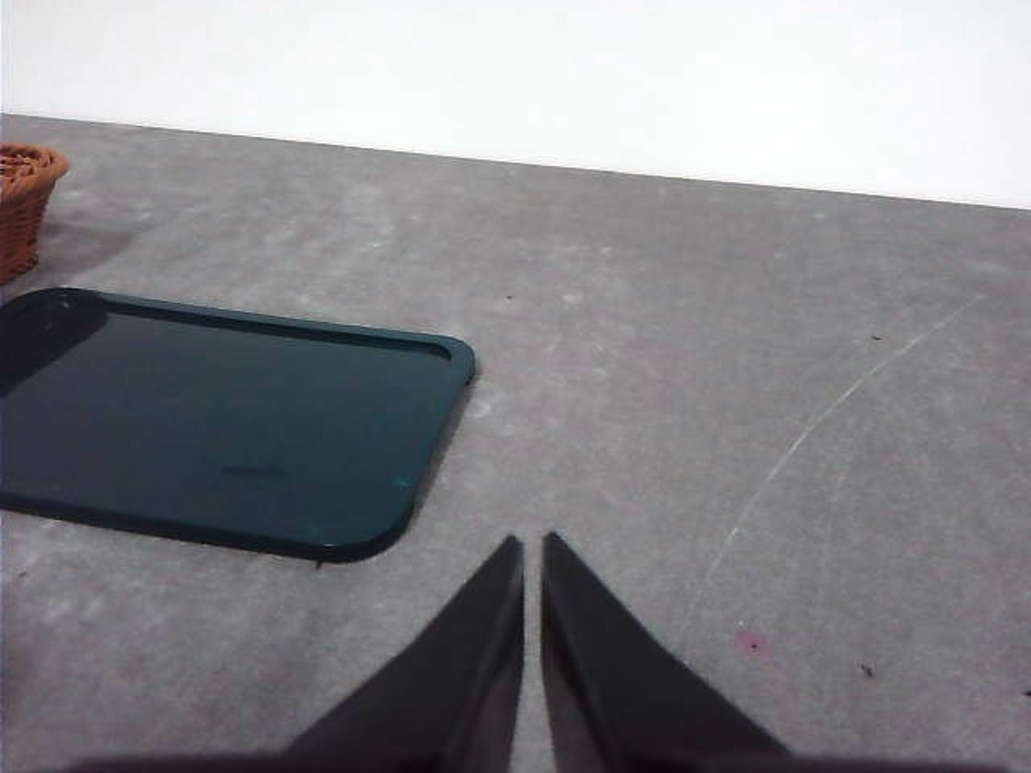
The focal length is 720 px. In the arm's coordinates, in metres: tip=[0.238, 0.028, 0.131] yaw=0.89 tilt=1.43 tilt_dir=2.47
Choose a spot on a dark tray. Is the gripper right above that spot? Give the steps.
Dark tray: at (211, 421)
Spot straight below the gripper: below the image
Gap right in the image ≈ -0.148 m
Gap up in the image ≈ 0.191 m
Image right, in the arm's axes = (cos(yaw), sin(yaw)) = (cos(0.89), sin(0.89)) = (0.629, 0.777)
Image up, in the arm's axes = (-sin(yaw), cos(yaw)) = (-0.777, 0.629)
Move = gap right * image right + gap up * image up = -0.148 * (0.629, 0.777) + 0.191 * (-0.777, 0.629) = (-0.241, 0.005) m
Goal = tip + move = (0.238, 0.028) + (-0.241, 0.005) = (-0.003, 0.033) m
Length of the move = sqrt((-0.241)^2 + 0.005^2) = 0.241 m
Lined up (within 0.02 m)? 0.241 >= 0.02, so no
